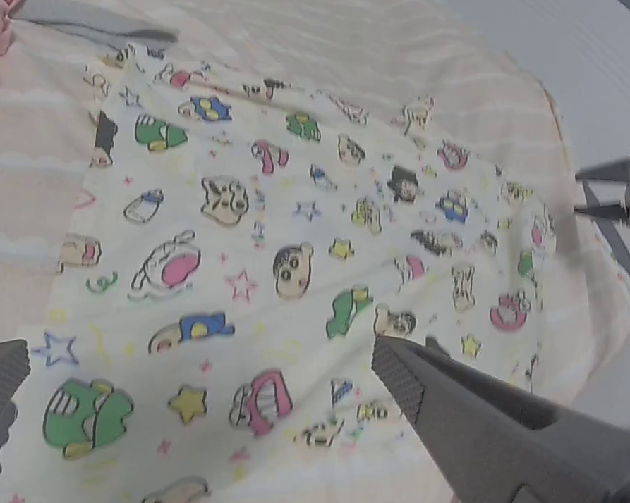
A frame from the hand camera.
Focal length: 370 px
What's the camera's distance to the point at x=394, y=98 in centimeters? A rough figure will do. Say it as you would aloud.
Fifty-nine centimetres

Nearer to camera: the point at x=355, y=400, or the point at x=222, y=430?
The point at x=222, y=430

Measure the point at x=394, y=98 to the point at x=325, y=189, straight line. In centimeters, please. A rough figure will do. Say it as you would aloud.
Thirty-two centimetres

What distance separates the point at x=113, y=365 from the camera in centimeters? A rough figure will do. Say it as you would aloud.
Twenty centimetres

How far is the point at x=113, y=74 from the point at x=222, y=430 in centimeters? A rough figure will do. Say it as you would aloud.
Thirty-three centimetres

